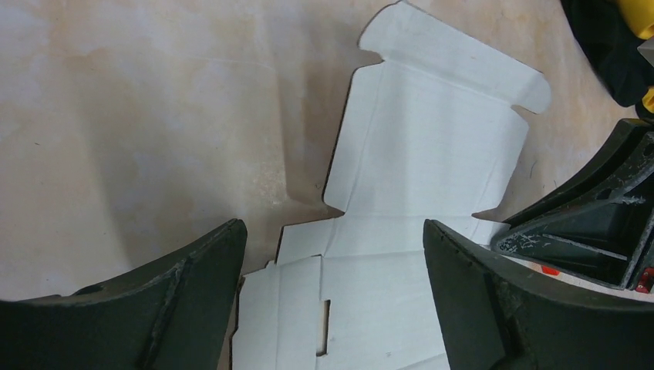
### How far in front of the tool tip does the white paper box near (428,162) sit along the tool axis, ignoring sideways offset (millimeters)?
65 mm

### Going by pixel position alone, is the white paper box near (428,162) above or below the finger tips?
above

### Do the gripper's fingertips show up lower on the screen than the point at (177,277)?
no

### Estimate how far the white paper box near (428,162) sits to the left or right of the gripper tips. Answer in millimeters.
right: 60 mm

